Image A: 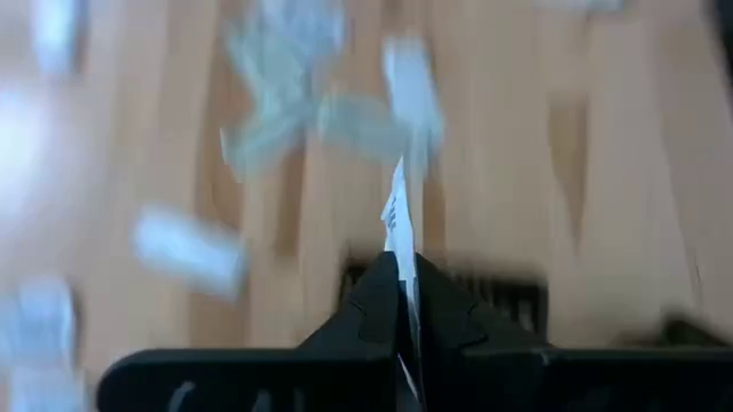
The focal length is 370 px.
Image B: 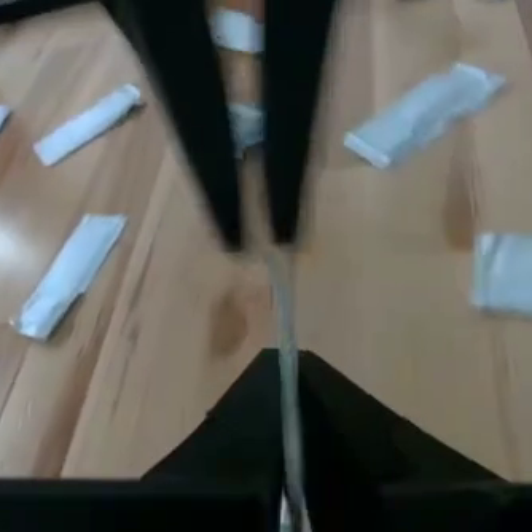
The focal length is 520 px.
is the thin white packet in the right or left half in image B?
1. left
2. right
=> 2. right
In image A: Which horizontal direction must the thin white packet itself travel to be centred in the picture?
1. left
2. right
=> 2. right
